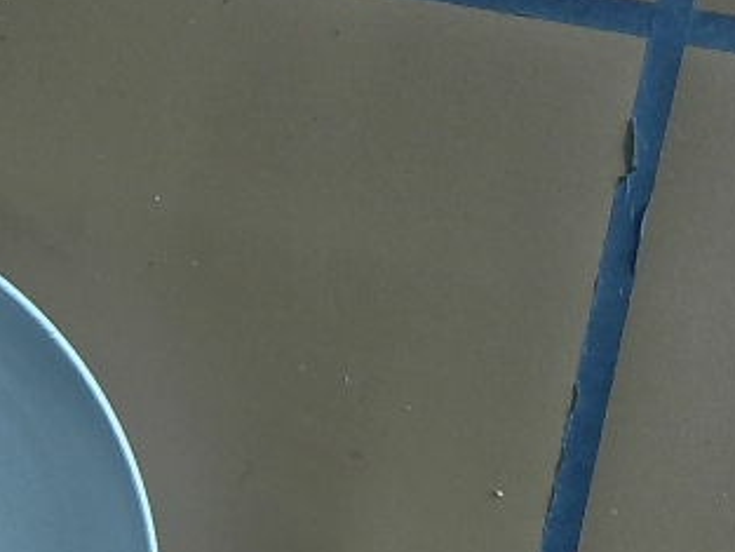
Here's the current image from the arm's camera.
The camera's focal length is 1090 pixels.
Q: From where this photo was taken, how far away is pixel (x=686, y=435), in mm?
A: I'd say 315 mm.
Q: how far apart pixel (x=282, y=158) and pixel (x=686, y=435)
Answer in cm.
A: It's about 14.1 cm.
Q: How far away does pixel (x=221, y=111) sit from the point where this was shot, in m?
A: Its depth is about 0.319 m.
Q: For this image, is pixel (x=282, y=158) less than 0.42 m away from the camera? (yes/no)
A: yes
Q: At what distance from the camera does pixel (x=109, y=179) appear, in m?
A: Estimated at 0.320 m.
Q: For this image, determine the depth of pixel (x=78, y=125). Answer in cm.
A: The depth is 32.0 cm.
